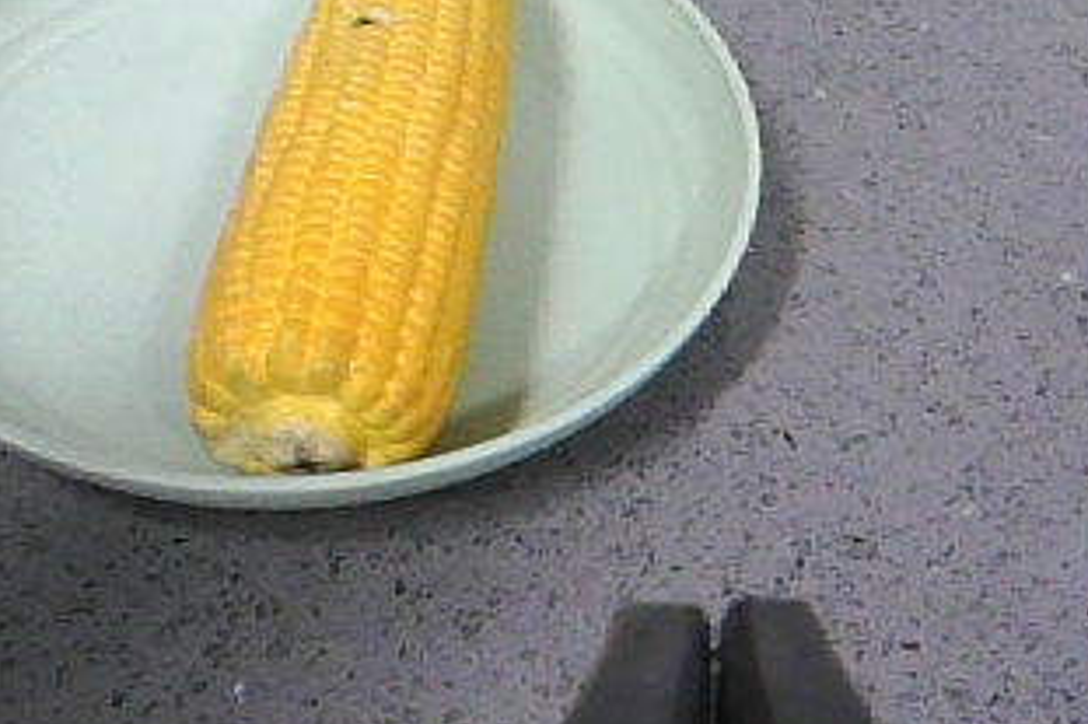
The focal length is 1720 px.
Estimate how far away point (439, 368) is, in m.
0.317
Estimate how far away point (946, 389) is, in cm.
37.4
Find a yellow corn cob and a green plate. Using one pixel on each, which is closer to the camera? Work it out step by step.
Yellow corn cob: pixel (344, 274), depth ~ 31.3 cm
Green plate: pixel (26, 152), depth ~ 37.8 cm
Depths: 31.3 < 37.8
Closer to the camera: yellow corn cob
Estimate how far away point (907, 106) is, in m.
0.438
